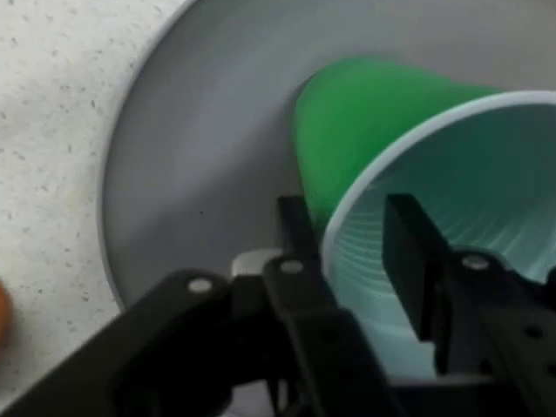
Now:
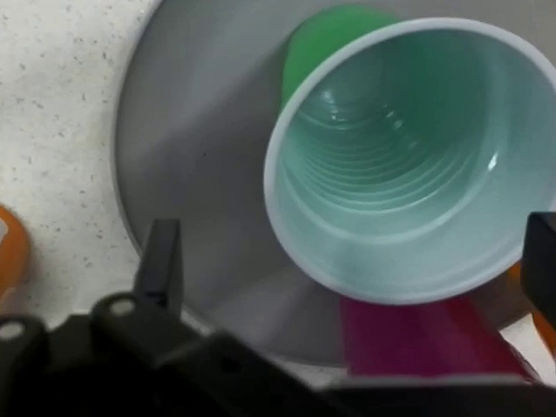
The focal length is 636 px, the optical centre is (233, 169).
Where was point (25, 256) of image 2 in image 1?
[4, 318]
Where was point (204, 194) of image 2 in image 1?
[200, 255]
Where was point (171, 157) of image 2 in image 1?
[164, 215]
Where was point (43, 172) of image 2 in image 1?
[24, 229]
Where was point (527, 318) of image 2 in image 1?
out of view
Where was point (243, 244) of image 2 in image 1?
hidden
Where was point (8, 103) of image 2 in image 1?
out of view
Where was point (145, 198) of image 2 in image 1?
[136, 260]
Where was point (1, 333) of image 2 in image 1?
on the gripper
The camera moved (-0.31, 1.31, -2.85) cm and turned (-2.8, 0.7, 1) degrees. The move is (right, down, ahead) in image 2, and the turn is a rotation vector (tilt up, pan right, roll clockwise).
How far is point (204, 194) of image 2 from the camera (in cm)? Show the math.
Same point in image 1: (200, 255)
Lens distortion: small
With the camera's turn undone = (200, 255) rotated by (2.8, -0.7, -1) degrees = (194, 224)
Disparity in y = 224 - 194 = 30 px
Pixels from centre = 224 - 169 = 55 px
Depth = (focal length * move down - pixels from centre * move ahead) / disparity = (636 * 1.31 - 55 * (-2.85)) / 30 = (833.16 - (-156.75)) / 30 = 989.91 / 30 = 33.0 cm
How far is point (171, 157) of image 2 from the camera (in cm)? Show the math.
Same point in image 1: (164, 215)
Lens distortion: small
With the camera's turn undone = (164, 215) rotated by (2.8, -0.7, -1) degrees = (157, 185)
Disparity in y = 185 - 157 = 28 px
Pixels from centre = 185 - 169 = 16 px
Depth = (focal length * move down - pixels from centre * move ahead) / disparity = (636 * 1.31 - 16 * (-2.85)) / 28 = (833.16 - (-45.6)) / 28 = 878.76 / 28 = 31.4 cm
